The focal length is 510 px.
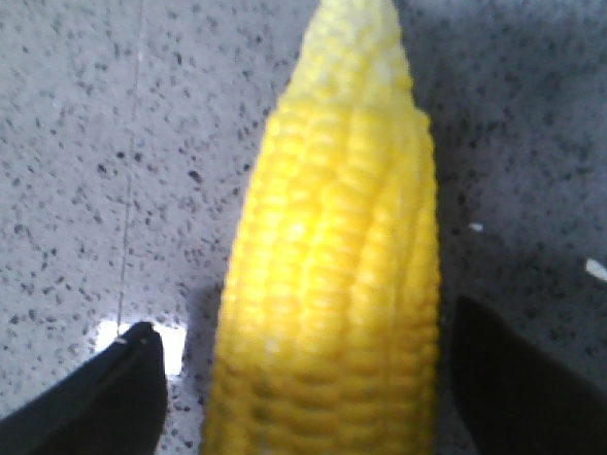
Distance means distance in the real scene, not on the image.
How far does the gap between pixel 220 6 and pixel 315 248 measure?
0.085 meters

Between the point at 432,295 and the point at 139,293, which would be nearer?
the point at 432,295

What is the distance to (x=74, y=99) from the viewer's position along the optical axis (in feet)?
0.476

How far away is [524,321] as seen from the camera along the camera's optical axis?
5.06 inches

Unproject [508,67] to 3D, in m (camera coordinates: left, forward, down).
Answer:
(-0.053, 0.130, -0.041)

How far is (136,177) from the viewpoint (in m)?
0.142

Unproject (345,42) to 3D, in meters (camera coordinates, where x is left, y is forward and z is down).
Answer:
(-0.009, 0.102, -0.037)

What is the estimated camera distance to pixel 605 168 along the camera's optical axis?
0.417ft

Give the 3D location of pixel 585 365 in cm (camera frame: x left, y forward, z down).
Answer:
(-6.9, 12.6, 3.4)

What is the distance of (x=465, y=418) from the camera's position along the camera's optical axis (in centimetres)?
11.3

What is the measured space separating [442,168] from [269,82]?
0.052 meters

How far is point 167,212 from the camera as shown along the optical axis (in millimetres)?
141

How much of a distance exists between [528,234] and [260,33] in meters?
0.088

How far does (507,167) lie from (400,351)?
6.3 cm

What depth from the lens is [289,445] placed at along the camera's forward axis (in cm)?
8.9

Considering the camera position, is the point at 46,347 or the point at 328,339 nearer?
the point at 328,339

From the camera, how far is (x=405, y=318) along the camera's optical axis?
9.6 cm

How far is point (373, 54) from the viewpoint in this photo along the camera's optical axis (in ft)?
0.334

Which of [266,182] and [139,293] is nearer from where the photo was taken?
[266,182]

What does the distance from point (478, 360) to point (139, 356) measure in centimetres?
6.7

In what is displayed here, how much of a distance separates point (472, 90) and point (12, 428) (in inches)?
4.78
